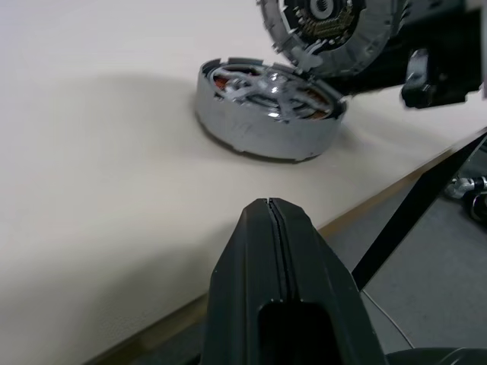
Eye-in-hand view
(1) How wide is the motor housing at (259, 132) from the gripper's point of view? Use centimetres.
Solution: ~7.8 cm.
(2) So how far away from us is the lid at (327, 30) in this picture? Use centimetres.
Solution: ~14.5 cm.
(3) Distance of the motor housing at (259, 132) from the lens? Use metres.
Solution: ~0.144 m.
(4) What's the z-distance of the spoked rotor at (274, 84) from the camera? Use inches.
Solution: ~6.6 in.
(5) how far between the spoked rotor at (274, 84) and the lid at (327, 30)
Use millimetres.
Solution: ~38 mm.
